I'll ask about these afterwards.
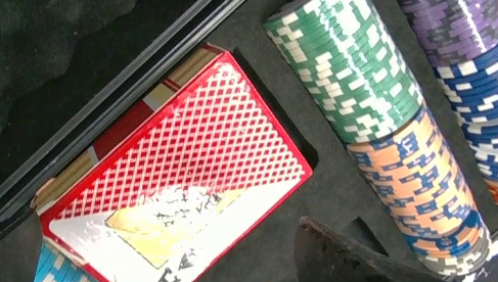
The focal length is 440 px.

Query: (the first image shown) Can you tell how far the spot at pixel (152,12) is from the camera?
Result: 15.6 centimeters.
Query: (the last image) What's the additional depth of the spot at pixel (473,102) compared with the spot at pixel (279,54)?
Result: 3.9 centimeters.
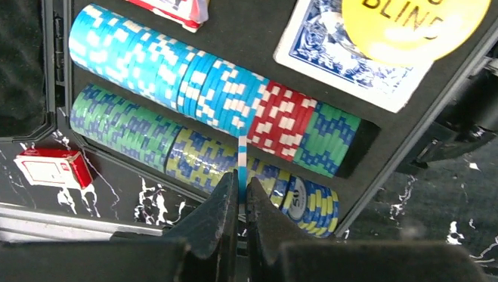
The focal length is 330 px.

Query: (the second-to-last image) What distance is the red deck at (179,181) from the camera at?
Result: 16.0 centimeters.
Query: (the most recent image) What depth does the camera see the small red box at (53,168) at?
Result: 32.1 centimeters.
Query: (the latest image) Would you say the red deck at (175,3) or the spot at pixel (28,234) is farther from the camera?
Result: The spot at pixel (28,234).
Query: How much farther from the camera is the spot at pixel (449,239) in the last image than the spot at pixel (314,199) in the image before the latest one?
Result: 4.9 centimeters.
